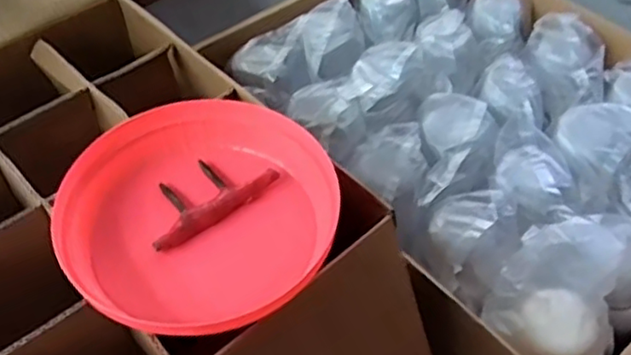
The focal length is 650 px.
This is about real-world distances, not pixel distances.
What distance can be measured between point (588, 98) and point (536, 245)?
1.065 ft

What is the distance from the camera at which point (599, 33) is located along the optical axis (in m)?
1.013

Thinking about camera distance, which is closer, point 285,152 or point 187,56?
point 285,152

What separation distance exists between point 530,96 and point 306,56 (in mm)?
326

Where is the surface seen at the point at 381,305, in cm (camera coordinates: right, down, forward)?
(6.3, 12.1, 61.9)

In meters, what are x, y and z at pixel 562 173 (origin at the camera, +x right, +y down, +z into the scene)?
(0.314, -0.005, 0.833)

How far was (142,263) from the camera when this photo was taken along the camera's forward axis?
0.547m

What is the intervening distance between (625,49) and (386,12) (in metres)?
0.363

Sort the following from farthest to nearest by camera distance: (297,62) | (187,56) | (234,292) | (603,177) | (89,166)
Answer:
(297,62), (603,177), (187,56), (89,166), (234,292)

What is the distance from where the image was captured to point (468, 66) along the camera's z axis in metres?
0.992

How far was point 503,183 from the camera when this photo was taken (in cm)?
80.8

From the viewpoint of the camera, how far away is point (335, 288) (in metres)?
0.589

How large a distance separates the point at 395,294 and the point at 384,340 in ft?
0.158

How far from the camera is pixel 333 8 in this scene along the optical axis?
3.401ft

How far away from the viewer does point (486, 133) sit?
0.865 metres

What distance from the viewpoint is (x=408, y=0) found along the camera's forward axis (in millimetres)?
1059

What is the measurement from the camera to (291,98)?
3.011 ft

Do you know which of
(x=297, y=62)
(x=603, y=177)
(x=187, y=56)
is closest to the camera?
(x=187, y=56)

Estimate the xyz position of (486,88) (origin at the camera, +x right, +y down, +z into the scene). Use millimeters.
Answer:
(249, -130, 952)

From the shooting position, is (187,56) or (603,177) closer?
(187,56)

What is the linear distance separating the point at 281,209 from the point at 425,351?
0.716 ft

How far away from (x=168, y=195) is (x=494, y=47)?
64.3 cm

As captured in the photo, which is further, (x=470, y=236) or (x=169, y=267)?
(x=470, y=236)
